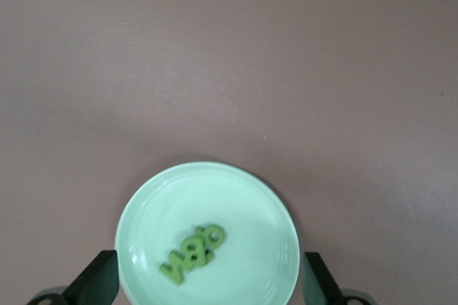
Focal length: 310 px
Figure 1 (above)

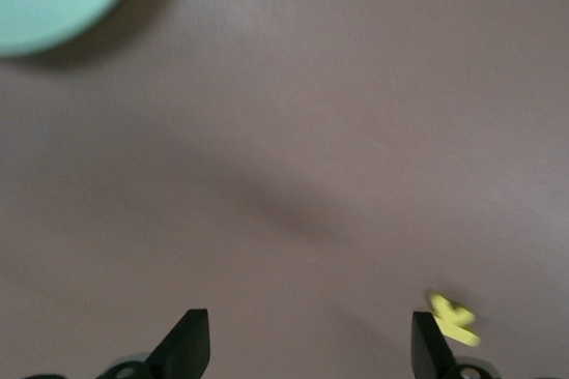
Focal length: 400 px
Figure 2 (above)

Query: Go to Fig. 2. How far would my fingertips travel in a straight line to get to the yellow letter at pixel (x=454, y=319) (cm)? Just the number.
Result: 11.8
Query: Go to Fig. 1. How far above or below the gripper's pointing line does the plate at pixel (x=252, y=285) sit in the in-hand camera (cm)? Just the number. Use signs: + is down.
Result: +10.3
